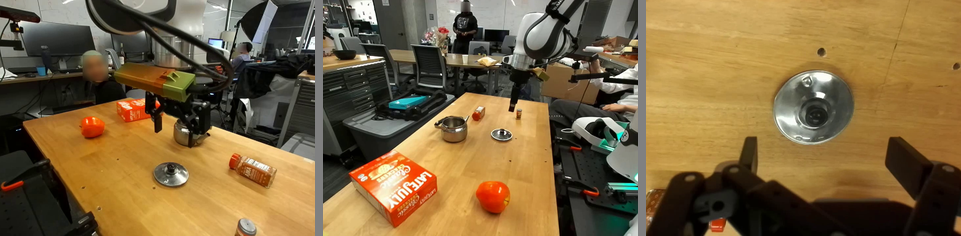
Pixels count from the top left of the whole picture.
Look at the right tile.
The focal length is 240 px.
Test: the silver lid at (796, 93) width greater than 4.5cm? Write 1 for yes and 0 for no. 1
How far back from the lens is the silver lid at (796, 93) (centimetres)? Round it. Leave out the unit. 27
